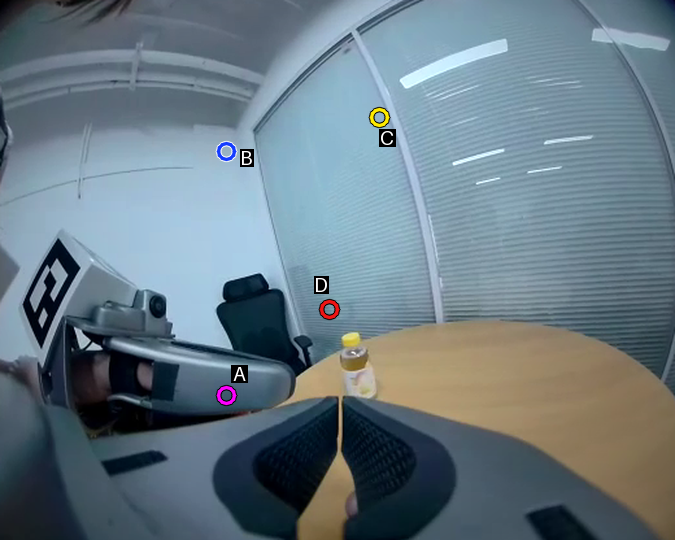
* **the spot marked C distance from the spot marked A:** 1.098 m.
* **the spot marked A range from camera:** 0.081 m.
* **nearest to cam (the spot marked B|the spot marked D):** The spot marked D.
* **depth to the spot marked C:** 0.810 m.
